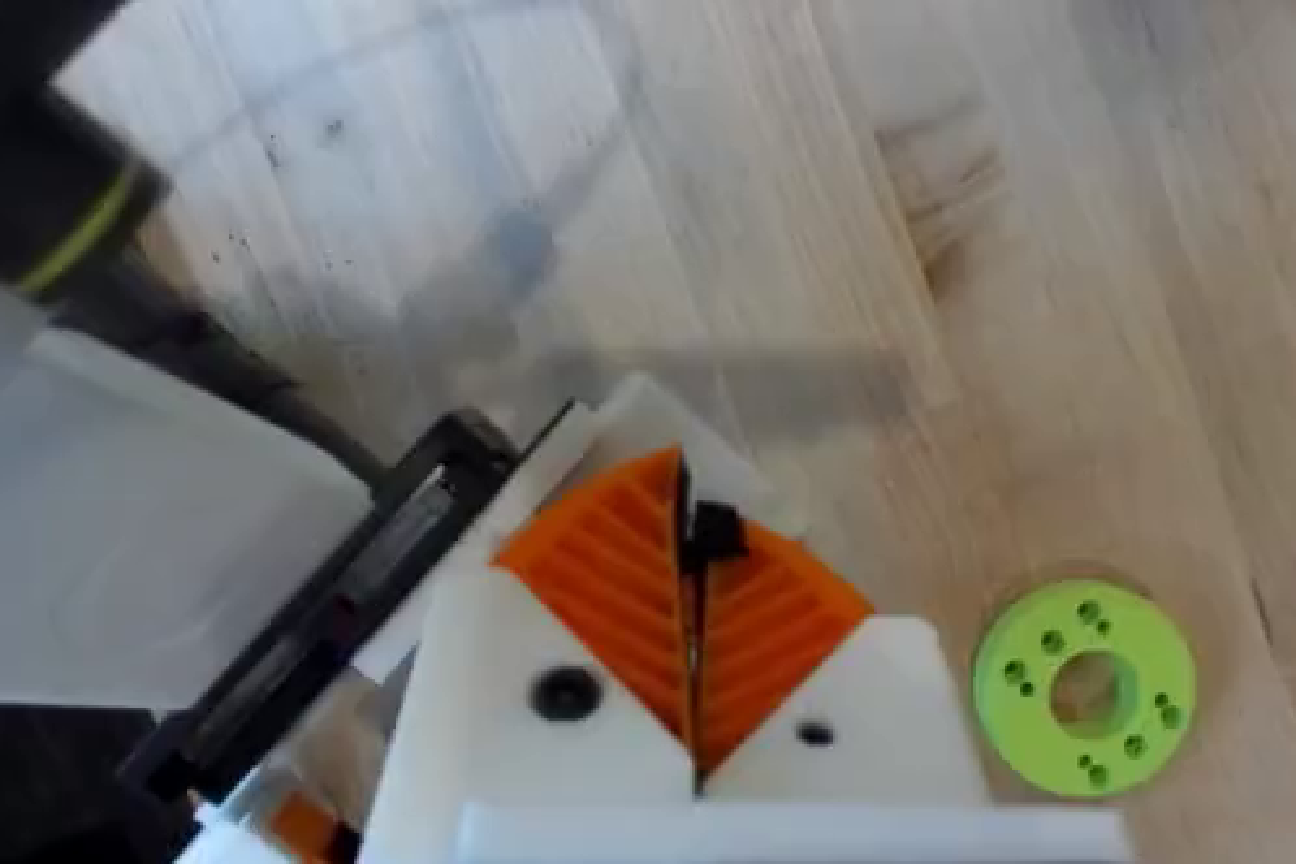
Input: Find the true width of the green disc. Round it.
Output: 9 cm
